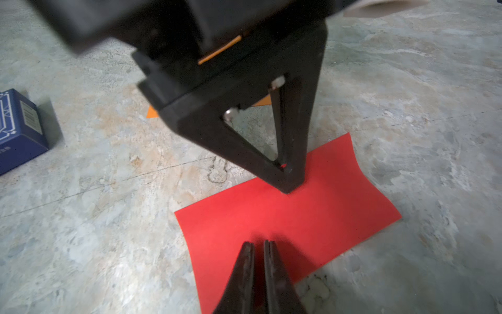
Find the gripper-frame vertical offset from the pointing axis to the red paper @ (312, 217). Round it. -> Up 1 cm.
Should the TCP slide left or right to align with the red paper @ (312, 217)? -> Right.
